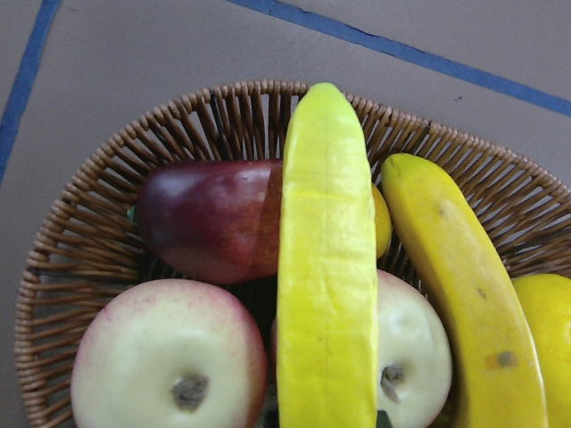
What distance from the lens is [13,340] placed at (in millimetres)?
214

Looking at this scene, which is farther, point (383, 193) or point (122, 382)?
point (383, 193)

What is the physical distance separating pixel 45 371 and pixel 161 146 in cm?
11.3

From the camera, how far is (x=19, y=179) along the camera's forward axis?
0.716 ft

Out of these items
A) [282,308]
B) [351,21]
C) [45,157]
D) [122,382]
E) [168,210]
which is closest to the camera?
[282,308]

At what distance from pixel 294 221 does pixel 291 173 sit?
1.5cm

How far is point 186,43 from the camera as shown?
0.768 feet

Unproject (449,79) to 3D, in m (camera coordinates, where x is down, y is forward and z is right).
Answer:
(-0.083, 0.258, 0.102)

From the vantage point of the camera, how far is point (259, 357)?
16.4 centimetres

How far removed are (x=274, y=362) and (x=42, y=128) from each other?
0.176 m

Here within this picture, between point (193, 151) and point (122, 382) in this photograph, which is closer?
point (122, 382)

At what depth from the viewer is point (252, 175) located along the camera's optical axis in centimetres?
17.6

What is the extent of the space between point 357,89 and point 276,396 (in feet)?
0.580

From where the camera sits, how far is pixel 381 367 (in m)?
0.164

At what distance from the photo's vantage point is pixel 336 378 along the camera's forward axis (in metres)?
0.111

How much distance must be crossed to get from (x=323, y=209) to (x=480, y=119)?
0.189 metres

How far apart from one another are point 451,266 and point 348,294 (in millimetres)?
83

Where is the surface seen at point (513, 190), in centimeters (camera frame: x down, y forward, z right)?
(-1.2, 22.5, 12.4)

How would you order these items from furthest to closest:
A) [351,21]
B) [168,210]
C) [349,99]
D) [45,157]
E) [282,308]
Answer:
[351,21], [45,157], [349,99], [168,210], [282,308]

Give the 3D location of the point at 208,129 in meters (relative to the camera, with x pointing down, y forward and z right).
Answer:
(-0.041, 0.202, -0.038)

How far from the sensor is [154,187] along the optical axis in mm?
180

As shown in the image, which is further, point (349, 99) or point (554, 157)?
point (554, 157)

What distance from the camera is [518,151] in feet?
0.863
